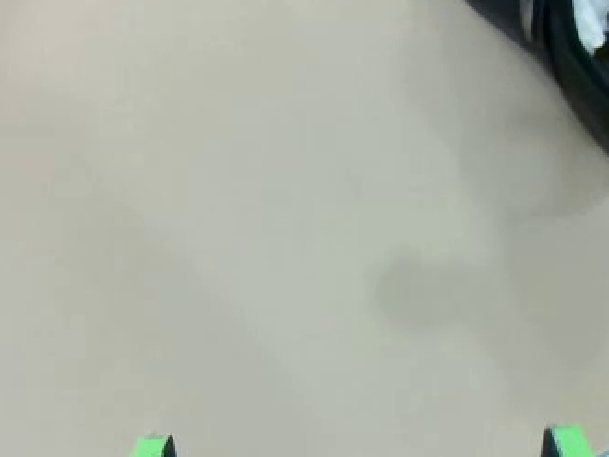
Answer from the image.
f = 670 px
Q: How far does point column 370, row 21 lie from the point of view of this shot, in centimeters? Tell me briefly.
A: It's 40.6 cm away.
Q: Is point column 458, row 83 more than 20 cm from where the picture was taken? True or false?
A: True
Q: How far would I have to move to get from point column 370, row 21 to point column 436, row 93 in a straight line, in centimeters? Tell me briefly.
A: 6.2 cm or so.
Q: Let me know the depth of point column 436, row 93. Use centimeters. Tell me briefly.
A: Roughly 39.9 cm.
